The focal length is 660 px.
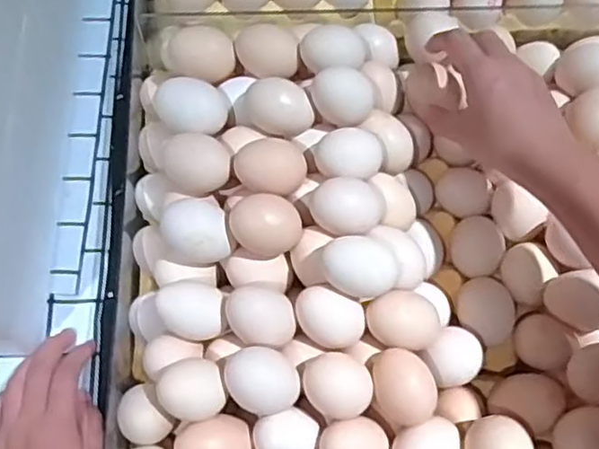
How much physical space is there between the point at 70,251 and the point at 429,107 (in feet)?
1.019

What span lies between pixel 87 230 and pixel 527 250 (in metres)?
0.349

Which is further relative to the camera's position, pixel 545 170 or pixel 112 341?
pixel 112 341

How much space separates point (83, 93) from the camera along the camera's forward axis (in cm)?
57.6

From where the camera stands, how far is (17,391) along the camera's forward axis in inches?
18.00

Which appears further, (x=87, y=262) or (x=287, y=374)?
(x=87, y=262)

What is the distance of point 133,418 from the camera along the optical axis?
1.417ft

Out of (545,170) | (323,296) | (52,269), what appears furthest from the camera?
(52,269)

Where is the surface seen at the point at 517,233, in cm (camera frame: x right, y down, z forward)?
(17.4, 0.7, 53.4)

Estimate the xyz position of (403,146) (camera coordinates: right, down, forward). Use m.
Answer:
(0.082, -0.061, 0.524)

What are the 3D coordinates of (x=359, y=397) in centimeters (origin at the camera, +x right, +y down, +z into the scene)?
(4.0, 11.7, 44.6)

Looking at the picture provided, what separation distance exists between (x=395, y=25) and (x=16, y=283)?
0.384 m

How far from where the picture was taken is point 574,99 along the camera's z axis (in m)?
0.552

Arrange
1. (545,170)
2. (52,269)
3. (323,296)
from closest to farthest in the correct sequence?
(545,170), (323,296), (52,269)

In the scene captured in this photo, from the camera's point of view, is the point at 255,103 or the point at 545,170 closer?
the point at 545,170

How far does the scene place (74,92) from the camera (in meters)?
0.575

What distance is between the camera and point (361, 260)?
44.4 centimetres

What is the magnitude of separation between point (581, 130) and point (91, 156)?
40.5 centimetres

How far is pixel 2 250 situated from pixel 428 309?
0.295m

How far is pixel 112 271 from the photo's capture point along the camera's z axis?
1.719ft

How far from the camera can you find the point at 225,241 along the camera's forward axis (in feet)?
1.500

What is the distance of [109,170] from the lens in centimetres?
55.2

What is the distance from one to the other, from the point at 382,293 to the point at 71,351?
0.756 ft
